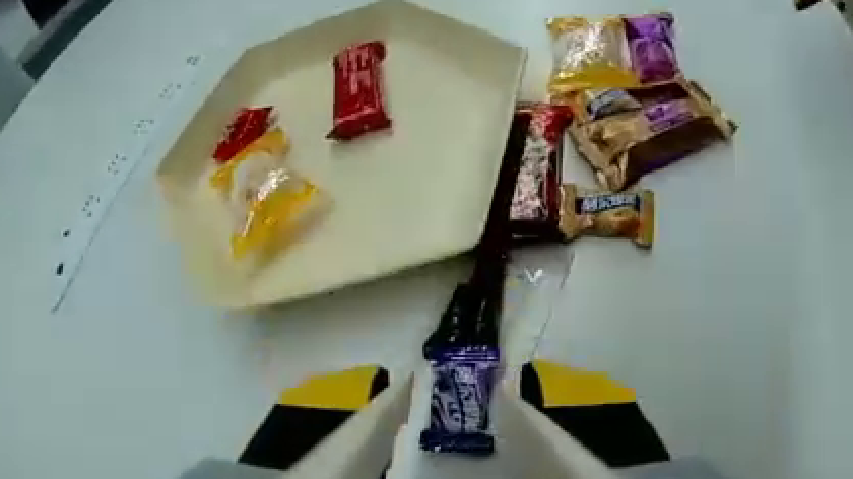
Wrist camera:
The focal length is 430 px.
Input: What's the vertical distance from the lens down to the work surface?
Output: The camera is 0.166 meters above the work surface.
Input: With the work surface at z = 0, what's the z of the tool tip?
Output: To bring its tips level with the work surface, the hand must descend 0.038 meters.
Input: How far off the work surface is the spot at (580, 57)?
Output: Relative to the work surface, the height of the spot at (580, 57) is 0.015 meters.
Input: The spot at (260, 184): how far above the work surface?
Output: Relative to the work surface, the height of the spot at (260, 184) is 0.024 meters.
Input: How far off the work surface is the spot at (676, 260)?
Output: The spot at (676, 260) is 0.000 meters above the work surface.
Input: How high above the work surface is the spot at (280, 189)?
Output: Measured up from the work surface, the spot at (280, 189) is at 0.023 meters.
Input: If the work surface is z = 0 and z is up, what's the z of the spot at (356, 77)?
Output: The spot at (356, 77) is 0.019 meters above the work surface.
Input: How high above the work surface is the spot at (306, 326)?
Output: The spot at (306, 326) is 0.000 meters above the work surface.
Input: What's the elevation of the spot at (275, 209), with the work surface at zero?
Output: Measured up from the work surface, the spot at (275, 209) is at 0.021 meters.
